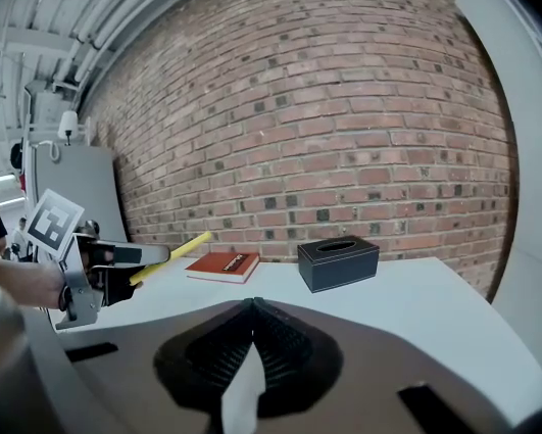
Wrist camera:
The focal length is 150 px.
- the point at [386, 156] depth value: 41.2 cm.
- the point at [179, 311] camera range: 32.6 cm.
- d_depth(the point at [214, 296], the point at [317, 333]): 32.8 cm.
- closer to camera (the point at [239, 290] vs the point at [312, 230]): The point at [239, 290].
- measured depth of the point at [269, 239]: 56.5 cm.
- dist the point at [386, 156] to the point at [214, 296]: 66.6 cm.
